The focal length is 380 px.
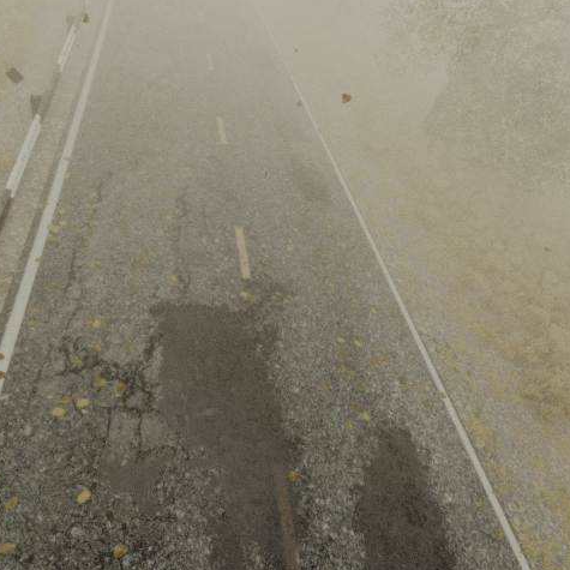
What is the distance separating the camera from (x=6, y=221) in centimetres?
678

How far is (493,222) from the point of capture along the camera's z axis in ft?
42.9

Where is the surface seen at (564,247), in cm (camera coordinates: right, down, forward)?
(974, -128, 1376)

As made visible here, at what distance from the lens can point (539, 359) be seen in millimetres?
8809

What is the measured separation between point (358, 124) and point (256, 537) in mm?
14780

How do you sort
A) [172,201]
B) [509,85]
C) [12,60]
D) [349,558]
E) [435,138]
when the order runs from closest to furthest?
[349,558] → [172,201] → [12,60] → [509,85] → [435,138]

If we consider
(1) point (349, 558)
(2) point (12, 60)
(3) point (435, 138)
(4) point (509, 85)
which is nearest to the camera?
(1) point (349, 558)

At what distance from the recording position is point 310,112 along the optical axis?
14.6 meters

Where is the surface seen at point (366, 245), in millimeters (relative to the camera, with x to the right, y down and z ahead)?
(2053, -995, 9838)

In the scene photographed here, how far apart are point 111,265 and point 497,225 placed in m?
12.0

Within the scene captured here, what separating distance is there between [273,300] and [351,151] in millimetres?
8512

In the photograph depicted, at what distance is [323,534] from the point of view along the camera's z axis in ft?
16.0

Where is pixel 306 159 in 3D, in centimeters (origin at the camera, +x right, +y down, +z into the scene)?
(64, -382, 1179)

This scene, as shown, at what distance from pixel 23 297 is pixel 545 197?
62.5 ft

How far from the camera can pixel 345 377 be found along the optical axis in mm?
6694

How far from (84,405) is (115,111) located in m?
8.18

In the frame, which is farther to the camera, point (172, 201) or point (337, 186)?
point (337, 186)

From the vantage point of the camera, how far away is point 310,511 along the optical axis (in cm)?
500

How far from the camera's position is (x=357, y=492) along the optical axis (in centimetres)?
540

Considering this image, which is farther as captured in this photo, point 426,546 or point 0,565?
point 426,546

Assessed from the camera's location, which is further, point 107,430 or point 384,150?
point 384,150

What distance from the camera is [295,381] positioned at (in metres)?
6.28

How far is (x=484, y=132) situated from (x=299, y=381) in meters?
14.8
